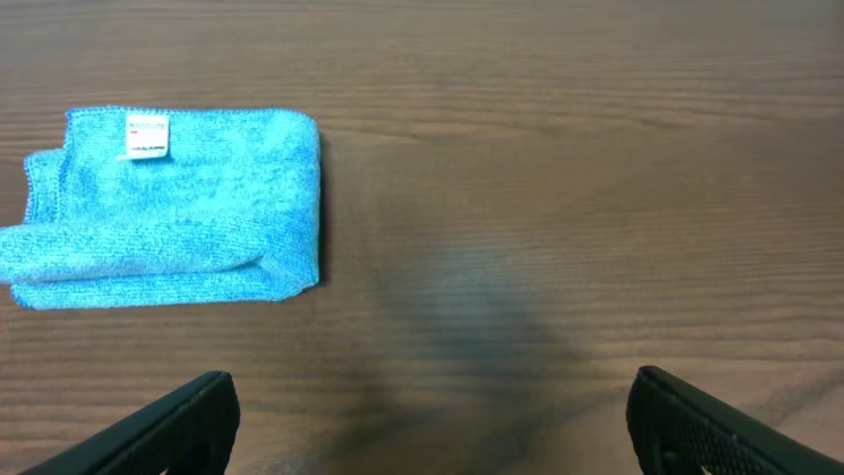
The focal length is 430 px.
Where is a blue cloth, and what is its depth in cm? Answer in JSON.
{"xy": [182, 228], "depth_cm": 21.1}
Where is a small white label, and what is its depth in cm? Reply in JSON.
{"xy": [148, 127], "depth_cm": 24.7}
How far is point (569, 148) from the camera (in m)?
0.30
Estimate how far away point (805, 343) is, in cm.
21.7
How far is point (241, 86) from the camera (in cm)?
33.9
